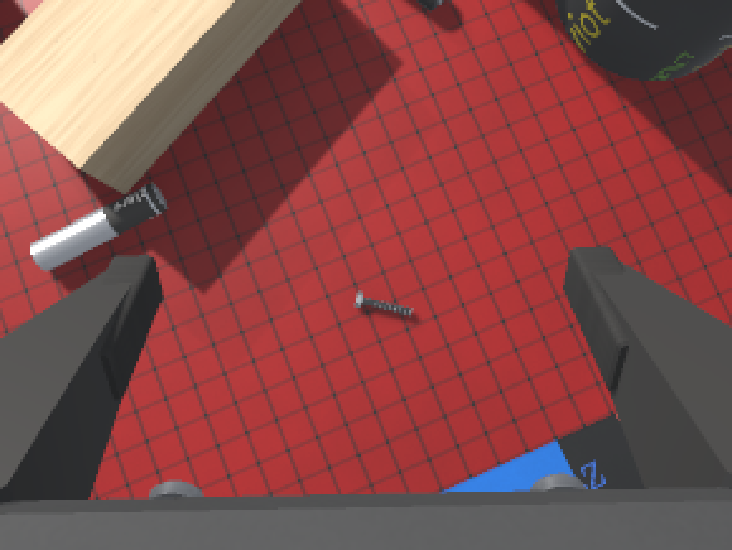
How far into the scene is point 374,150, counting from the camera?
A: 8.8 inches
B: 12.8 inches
A
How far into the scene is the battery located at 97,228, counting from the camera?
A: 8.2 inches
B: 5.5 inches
A
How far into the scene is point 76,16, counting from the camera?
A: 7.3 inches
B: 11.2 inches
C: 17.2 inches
A
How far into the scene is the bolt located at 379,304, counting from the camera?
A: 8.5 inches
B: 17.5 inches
A
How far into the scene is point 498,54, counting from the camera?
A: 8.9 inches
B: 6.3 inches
A
